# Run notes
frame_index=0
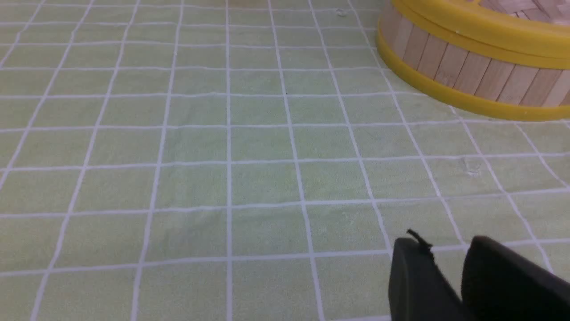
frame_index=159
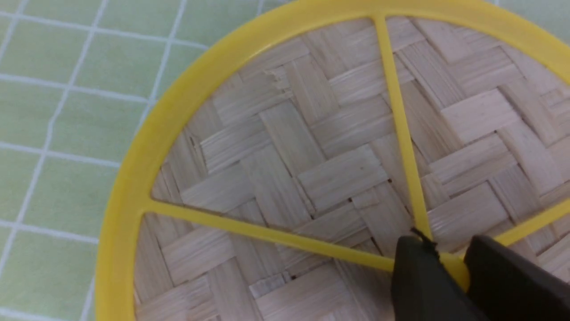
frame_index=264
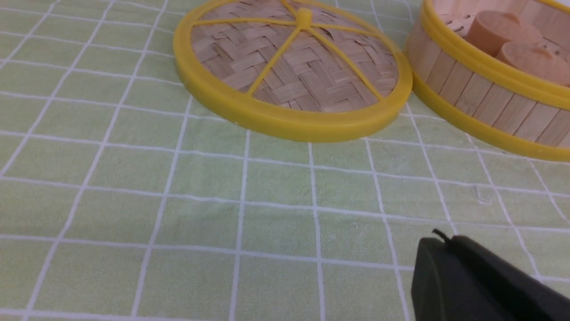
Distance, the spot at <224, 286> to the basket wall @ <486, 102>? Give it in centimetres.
24.5
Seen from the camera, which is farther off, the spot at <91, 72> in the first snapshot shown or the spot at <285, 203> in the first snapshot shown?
spot at <91, 72> in the first snapshot shown
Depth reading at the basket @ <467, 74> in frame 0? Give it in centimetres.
31.2
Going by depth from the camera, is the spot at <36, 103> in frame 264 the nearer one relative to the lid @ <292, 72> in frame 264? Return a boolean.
True
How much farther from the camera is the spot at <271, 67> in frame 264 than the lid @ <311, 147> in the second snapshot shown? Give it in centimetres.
15.9
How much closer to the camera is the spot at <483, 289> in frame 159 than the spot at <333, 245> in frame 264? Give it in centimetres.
13.4
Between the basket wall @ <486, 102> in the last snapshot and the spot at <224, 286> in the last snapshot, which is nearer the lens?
spot at <224, 286> in the last snapshot
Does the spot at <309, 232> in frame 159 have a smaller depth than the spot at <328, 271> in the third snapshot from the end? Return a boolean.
True
